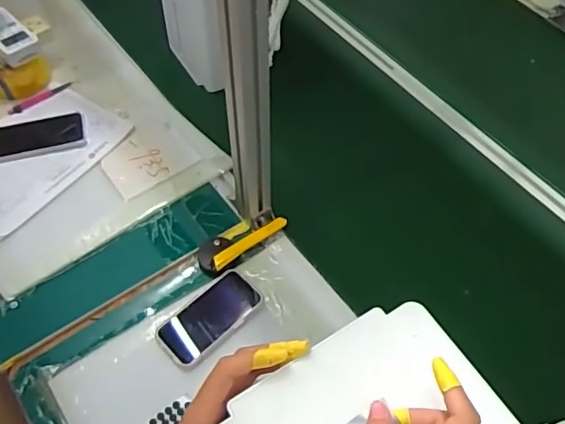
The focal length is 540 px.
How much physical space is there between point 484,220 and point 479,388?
0.597 m

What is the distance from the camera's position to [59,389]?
0.729 meters

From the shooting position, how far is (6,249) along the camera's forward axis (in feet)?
2.770

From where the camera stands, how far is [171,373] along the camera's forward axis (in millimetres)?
736

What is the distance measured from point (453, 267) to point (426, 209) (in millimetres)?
113

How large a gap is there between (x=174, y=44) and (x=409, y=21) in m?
0.596

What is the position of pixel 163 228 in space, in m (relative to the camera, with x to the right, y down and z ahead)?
(-0.191, 0.027, 0.874)

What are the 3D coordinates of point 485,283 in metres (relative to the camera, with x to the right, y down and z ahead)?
(0.354, 0.124, 0.912)

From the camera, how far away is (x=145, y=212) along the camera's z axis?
0.886 meters

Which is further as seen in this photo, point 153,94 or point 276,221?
point 153,94

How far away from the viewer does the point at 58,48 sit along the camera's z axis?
110.5cm

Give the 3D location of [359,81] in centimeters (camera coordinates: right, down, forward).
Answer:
(14.9, -25.2, 103.0)

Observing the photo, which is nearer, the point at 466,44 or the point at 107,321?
the point at 107,321

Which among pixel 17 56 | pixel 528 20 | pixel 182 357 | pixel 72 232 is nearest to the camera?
pixel 182 357

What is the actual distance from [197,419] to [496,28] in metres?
1.186

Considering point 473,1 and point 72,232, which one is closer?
point 72,232

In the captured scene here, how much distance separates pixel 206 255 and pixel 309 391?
48.3 cm

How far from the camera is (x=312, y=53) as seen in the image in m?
1.058

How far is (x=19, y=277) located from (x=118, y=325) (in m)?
0.169

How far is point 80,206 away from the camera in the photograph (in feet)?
2.915

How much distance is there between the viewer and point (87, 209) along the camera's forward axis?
0.887m

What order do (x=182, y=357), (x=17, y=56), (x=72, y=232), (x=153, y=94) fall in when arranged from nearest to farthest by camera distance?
(x=182, y=357) → (x=72, y=232) → (x=17, y=56) → (x=153, y=94)

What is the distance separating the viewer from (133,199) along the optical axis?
0.899 meters
